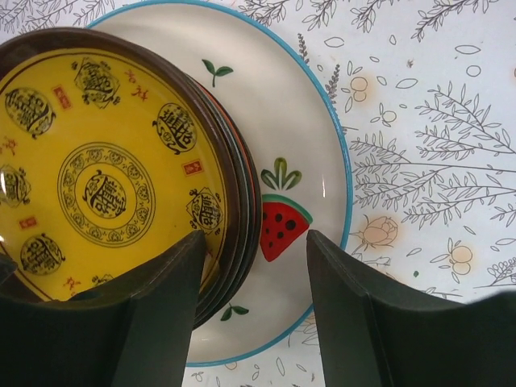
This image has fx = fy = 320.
If every pixel's x were replaced by width minus x, which side would the yellow brown-patterned round plate at pixel x=115, y=165 land on, right or left?
right

If the robot shifts sideways to the camera's right, does it go toward or away from the yellow brown-patterned round plate at pixel x=115, y=165?
away from

